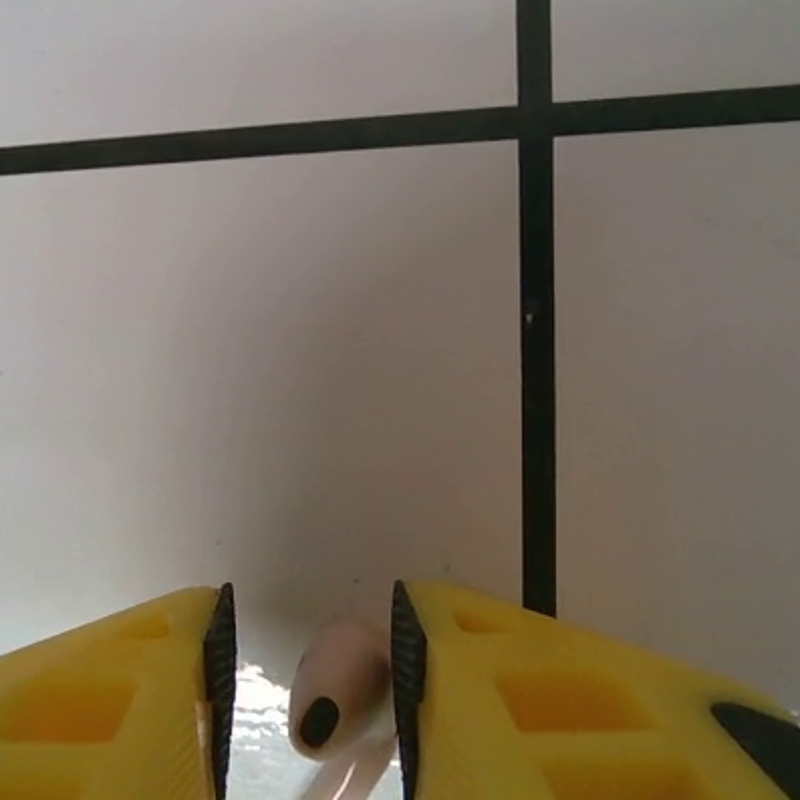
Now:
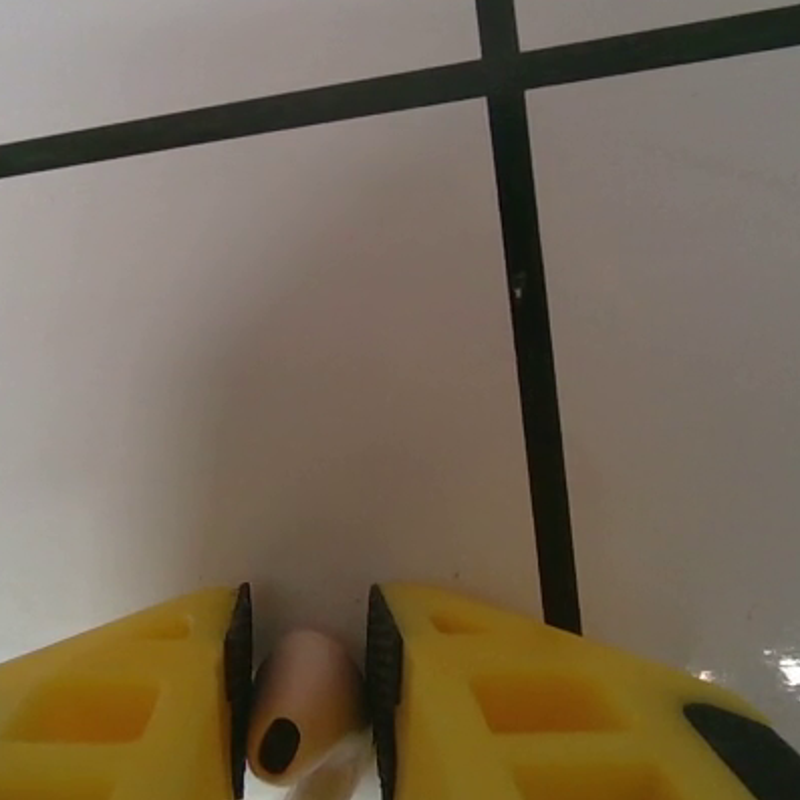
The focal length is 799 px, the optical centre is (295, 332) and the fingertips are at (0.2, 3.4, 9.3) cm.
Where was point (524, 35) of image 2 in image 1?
[558, 87]
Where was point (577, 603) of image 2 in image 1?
[554, 596]
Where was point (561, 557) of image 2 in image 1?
[544, 555]
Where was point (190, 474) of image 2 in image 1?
[217, 449]
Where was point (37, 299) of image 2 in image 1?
[103, 279]
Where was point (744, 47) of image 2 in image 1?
[759, 118]
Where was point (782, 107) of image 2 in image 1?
[789, 175]
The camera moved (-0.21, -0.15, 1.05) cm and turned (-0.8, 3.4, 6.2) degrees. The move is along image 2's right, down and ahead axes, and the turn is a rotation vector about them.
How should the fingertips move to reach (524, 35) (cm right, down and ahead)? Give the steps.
Same point in image 1: (558, 87)
Lens distortion: small
Corrected for the turn = (558, 87) rotated by (0.8, -3.4, -6.2) degrees = (480, 55)
Shift in x = 480 - 524 = -44 px
Pixels from centre = 480 - 295 = 185 px
Depth = (focal length * move right - pixels from centre * move ahead) / shift = (799 * (-0.21) - 185 * 1.05) / (-44) = (-167.79 - 194.25) / (-44) = -362.04 / (-44) = 8.2 cm
Right of the camera = (x - centre x) * depth / focal length = (524 - 295) * 8.2 / 799 = 2.4 cm
Down from the camera = (y - centre y) * depth / focal length = (35 - 332) * 8.2 / 799 = -3.0 cm
Offset = (right, down, depth) - fingertips = (2.4, -3.0, 8.2) - (0.2, 3.4, 9.3) = (2.2, -6.4, -1.1) cm
Is that point where the fingertips would close? no
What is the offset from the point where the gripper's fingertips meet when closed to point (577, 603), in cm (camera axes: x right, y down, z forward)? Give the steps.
Same point in image 1: (554, 596)
Lens distortion: small
Corrected for the turn = (554, 596) rotated by (0.8, -3.4, -6.2) degrees = (527, 553)
Shift in x = 527 - 577 = -50 px
Pixels from centre = 527 - 295 = 232 px
Depth = (focal length * move right - pixels from centre * move ahead) / shift = (799 * (-0.21) - 232 * 1.05) / (-50) = (-167.79 - 243.6) / (-50) = -411.39 / (-50) = 8.2 cm
Right of the camera = (x - centre x) * depth / focal length = (577 - 295) * 8.2 / 799 = 2.9 cm
Down from the camera = (y - centre y) * depth / focal length = (603 - 332) * 8.2 / 799 = 2.8 cm
Offset = (right, down, depth) - fingertips = (2.9, 2.8, 8.2) - (0.2, 3.4, 9.3) = (2.7, -0.6, -1.1) cm
Is that point where the fingertips would close? maybe
